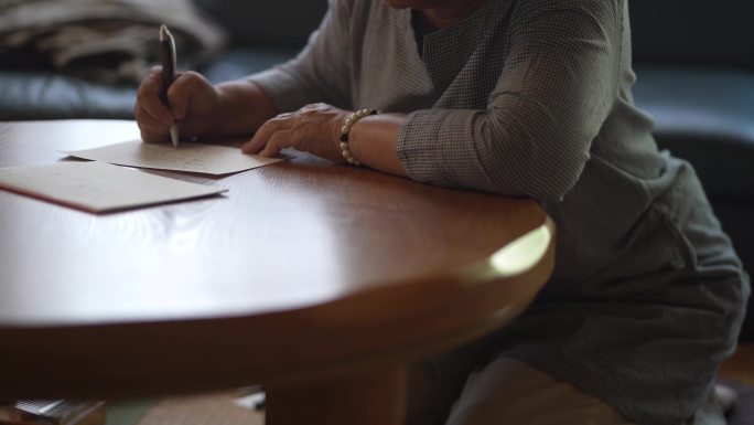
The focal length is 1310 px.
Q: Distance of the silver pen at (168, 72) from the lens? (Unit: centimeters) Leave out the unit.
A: 156
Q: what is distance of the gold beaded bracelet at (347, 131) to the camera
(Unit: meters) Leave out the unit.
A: 1.40
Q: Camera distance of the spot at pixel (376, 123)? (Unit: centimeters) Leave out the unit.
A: 137
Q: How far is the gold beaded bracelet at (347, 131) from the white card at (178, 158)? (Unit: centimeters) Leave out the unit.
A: 20
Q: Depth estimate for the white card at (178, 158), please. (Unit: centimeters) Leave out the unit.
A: 145
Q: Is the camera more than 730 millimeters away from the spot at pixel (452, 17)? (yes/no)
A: Yes
